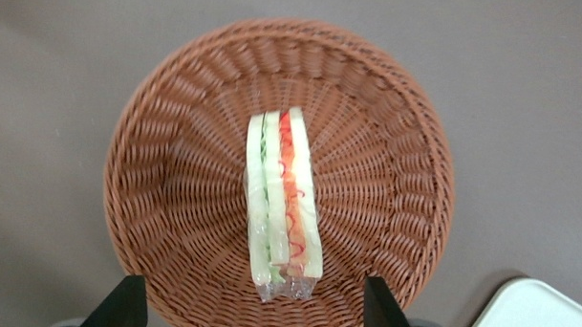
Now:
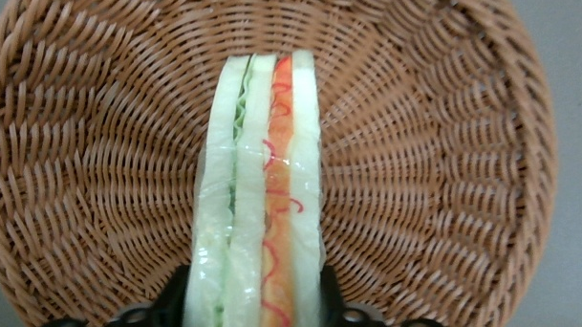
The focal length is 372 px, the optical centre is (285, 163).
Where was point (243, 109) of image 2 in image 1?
[264, 145]
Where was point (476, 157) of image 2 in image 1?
[408, 157]
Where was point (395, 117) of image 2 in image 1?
[356, 139]
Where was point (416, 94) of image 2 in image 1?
[367, 123]
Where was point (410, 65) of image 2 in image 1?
[361, 106]
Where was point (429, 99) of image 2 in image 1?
[377, 126]
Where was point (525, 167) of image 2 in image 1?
[432, 159]
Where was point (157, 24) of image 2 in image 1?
[204, 100]
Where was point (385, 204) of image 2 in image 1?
[359, 194]
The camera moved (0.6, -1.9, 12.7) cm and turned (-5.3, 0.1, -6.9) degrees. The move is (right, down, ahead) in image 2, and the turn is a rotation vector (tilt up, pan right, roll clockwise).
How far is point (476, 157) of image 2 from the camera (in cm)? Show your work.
In image 1: (408, 157)
Lens distortion: small
Without the rotation = (408, 157) rotated by (5.3, -0.1, 6.9) degrees = (410, 137)
Disparity in x = 410 − 476 = -66 px
Pixels from centre = 410 − 285 = 125 px
Depth = (focal length × move right − pixels from centre × move ahead) / disparity = (372 × 0.6 − 125 × 12.7) / (-66) = (223.2 − 1587.5) / (-66) = -1364.3 / (-66) = 20.7 cm
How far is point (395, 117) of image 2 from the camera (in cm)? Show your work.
In image 1: (356, 139)
Lens distortion: small
Without the rotation = (356, 139) rotated by (5.3, -0.1, 6.9) degrees = (360, 113)
Disparity in x = 360 − 395 = -35 px
Pixels from centre = 360 − 285 = 75 px
Depth = (focal length × move right − pixels from centre × move ahead) / disparity = (372 × 0.6 − 75 × 12.7) / (-35) = (223.2 − 952.5) / (-35) = -729.3 / (-35) = 20.8 cm
